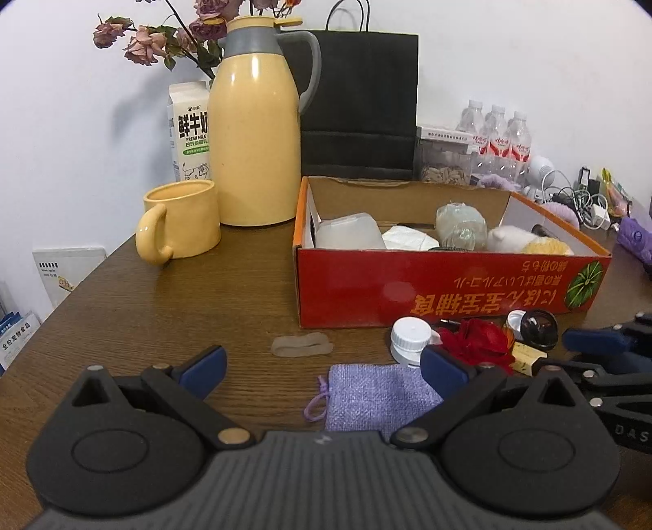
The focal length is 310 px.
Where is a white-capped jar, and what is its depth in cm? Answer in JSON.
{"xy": [410, 338], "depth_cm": 20.1}
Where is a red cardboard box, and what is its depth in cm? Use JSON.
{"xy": [440, 285], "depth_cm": 21.9}
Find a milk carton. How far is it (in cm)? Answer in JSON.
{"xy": [190, 126], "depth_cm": 43.9}
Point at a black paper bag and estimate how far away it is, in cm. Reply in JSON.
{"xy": [363, 106], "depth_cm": 48.5}
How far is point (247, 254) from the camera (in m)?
0.354
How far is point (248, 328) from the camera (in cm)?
24.1
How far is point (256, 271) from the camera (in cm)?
32.1
